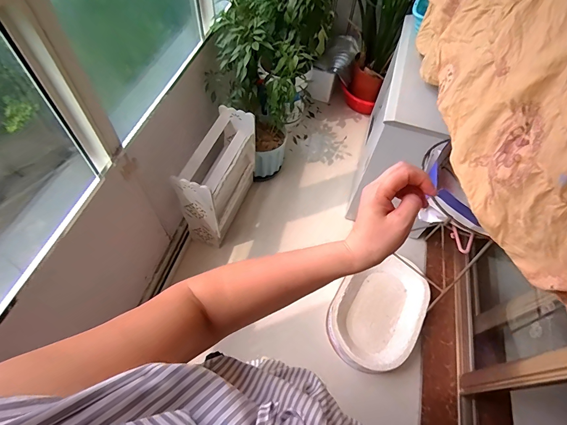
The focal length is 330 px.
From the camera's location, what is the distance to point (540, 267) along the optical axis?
25.65 inches

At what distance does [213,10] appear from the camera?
1.381 m

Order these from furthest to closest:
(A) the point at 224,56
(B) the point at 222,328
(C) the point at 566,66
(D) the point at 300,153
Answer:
(D) the point at 300,153 → (A) the point at 224,56 → (C) the point at 566,66 → (B) the point at 222,328

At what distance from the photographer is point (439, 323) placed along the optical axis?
1.541 m

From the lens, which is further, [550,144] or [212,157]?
[212,157]

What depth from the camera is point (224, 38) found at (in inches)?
51.56

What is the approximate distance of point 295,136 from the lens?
207.3 cm

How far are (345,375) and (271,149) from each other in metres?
1.100

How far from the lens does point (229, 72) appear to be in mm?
1459

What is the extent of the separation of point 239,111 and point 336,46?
1125 millimetres

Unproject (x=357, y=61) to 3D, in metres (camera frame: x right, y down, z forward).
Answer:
(0.453, -0.925, 2.024)

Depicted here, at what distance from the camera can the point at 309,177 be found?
1904 mm

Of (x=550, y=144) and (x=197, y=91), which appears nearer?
(x=550, y=144)

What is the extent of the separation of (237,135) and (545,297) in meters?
1.343

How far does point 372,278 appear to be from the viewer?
158.9cm

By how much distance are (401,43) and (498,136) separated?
98.0 cm

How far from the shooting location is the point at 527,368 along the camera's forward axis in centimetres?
103.2

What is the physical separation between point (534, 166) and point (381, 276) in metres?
1.070

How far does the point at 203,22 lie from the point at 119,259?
1.098 meters

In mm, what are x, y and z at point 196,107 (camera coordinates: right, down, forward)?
(-387, -466, 1472)

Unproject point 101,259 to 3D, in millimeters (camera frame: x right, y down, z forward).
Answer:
(-797, 208, 1452)

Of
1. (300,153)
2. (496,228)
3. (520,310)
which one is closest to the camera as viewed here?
(496,228)
